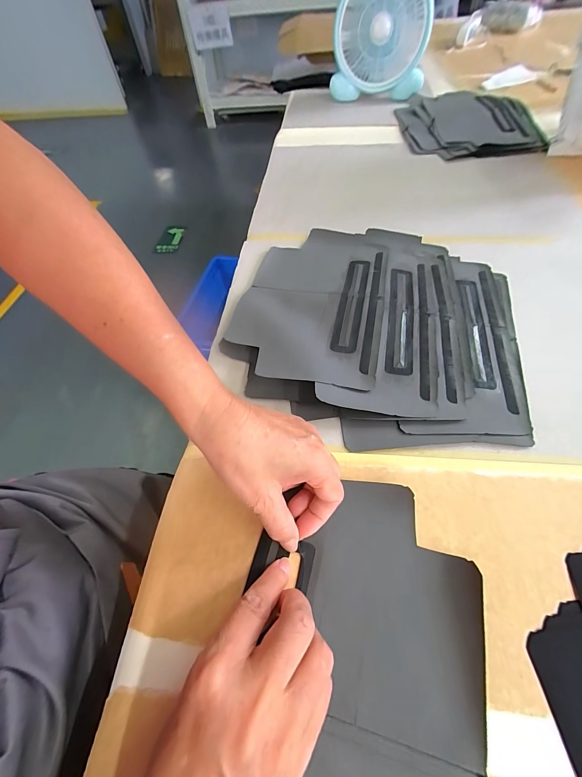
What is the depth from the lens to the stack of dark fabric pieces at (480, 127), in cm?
67.8
